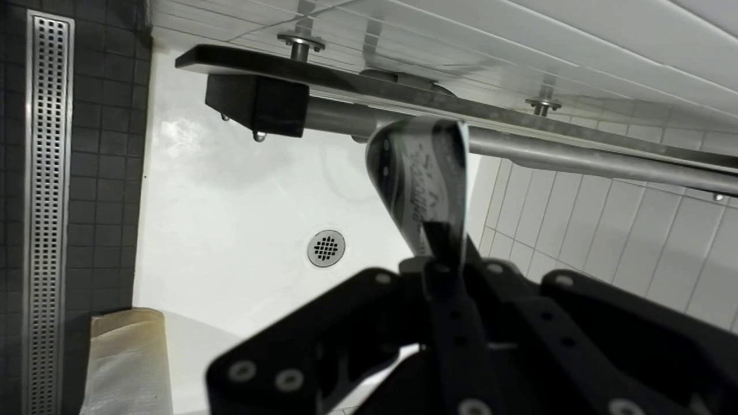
Mirror the photo across its vertical centre line. From the long slotted grate seen at 49,45, which way is the round floor drain seen at 326,246 now, right or left?
left
If this photo were converted to a disparity image with closer points shown lighter, which would be lighter, the long slotted grate seen at 49,45 or the round floor drain seen at 326,246?
the long slotted grate
A helper must lay a rope straight from the camera to one object. Which requires the longest rope, the long slotted grate seen at 49,45 or the round floor drain seen at 326,246?
the round floor drain
Sweeping your eyes across this photo in one direction, from which side, right or left, should you start so that the long slotted grate seen at 49,45 is seen before the round floor drain seen at 326,246?
left
